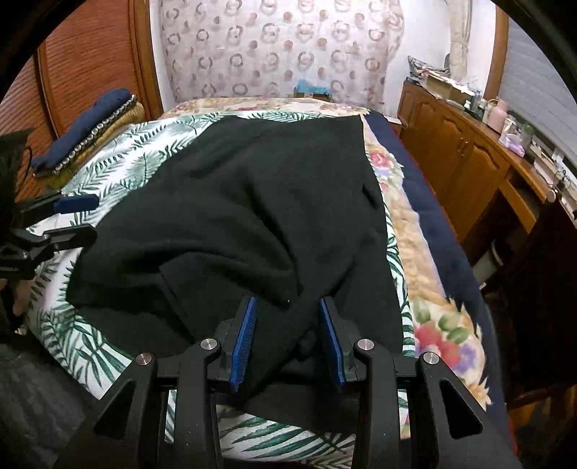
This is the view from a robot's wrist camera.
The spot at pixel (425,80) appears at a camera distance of 123.1 cm.
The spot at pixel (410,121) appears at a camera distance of 159.2 cm.
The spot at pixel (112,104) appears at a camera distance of 34.7 cm.
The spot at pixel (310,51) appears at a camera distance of 150.6 cm.
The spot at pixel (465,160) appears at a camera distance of 95.0 cm.
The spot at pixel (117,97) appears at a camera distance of 35.6 cm.
